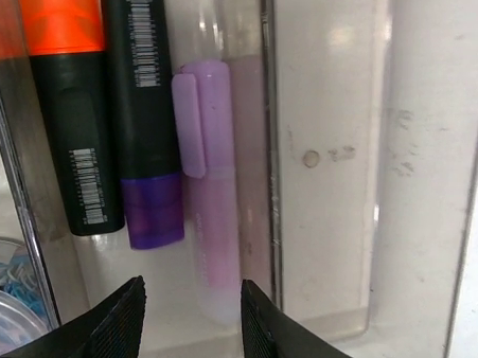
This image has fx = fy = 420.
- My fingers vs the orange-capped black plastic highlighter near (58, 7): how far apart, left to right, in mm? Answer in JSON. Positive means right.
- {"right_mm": -46}
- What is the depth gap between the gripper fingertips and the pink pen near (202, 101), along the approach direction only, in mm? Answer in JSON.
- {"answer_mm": 60}
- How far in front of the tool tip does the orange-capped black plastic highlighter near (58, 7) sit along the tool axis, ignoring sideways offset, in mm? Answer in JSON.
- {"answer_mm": 69}
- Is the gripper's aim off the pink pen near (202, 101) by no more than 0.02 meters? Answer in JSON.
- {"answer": false}
